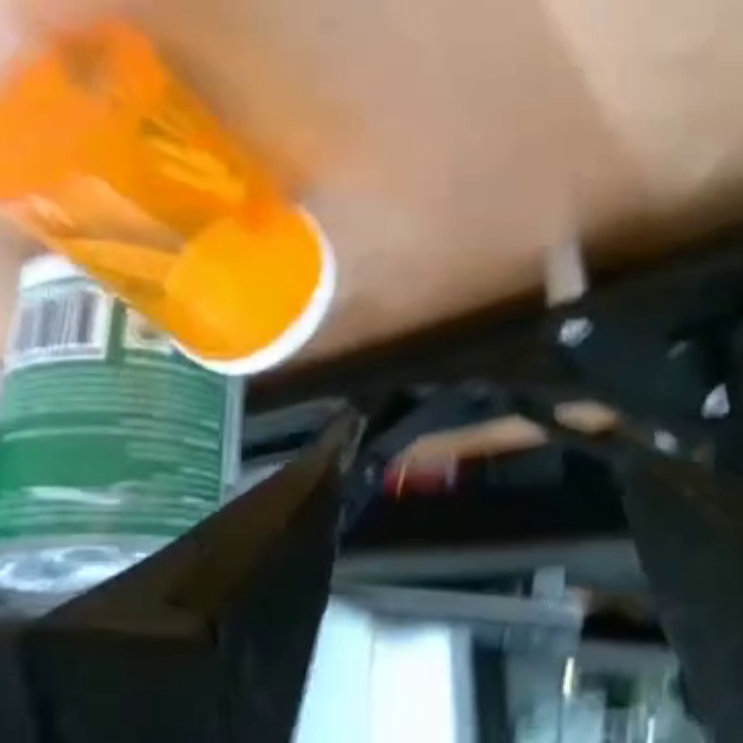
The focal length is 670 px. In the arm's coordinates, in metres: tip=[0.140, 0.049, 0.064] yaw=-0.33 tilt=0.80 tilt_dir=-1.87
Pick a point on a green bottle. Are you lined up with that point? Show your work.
Green bottle: at (98, 442)
Where the gripper would land, going straight down: (449, 102)
Error right in the image ≈ -0.083 m
Error up in the image ≈ -0.040 m
Image right, in the arm's axes = (cos(yaw), sin(yaw)) = (cos(-0.33), sin(-0.33)) = (0.946, -0.324)
Image up, in the arm's axes = (-sin(yaw), cos(yaw)) = (0.324, 0.946)
Move = error right × image right + error up × image up = -0.083 × (0.946, -0.324) + (-0.040) × (0.324, 0.946) = (-0.091, -0.011) m
Goal = tip + move = (0.140, 0.049) + (-0.091, -0.011) = (0.049, 0.038) m
Distance to move = √((-0.091)² + (-0.011)²) = 0.092 m
Lined up (within 0.02 m)? 0.092 ≥ 0.02, so no
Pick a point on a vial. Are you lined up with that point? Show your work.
Vial: at (159, 223)
Where the gripper would land, going straight down: (449, 102)
Error right in the image ≈ -0.060 m
Error up in the image ≈ -0.001 m
Image right, in the arm's axes = (cos(yaw), sin(yaw)) = (cos(-0.33), sin(-0.33)) = (0.946, -0.324)
Image up, in the arm's axes = (-sin(yaw), cos(yaw)) = (0.324, 0.946)
Move = error right × image right + error up × image up = -0.060 × (0.946, -0.324) + (-0.001) × (0.324, 0.946) = (-0.057, 0.018) m
Goal = tip + move = (0.140, 0.049) + (-0.057, 0.018) = (0.083, 0.067) m
Distance to move = √((-0.057)² + 0.018²) = 0.060 m
Lined up (within 0.02 m)? 0.060 ≥ 0.02, so no
